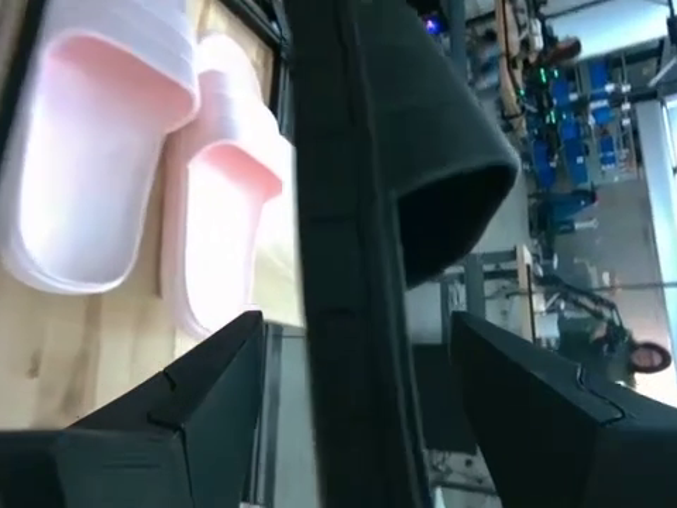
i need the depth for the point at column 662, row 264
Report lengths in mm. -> About 4169 mm from the camera.
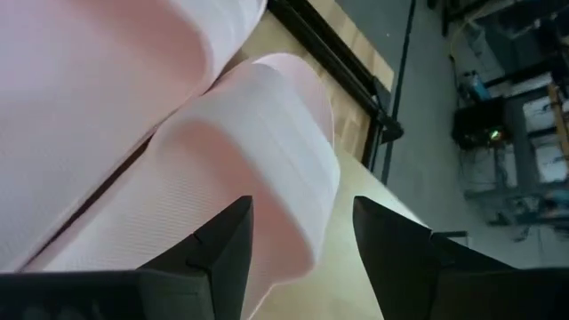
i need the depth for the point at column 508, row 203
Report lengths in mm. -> About 2917 mm from the camera.
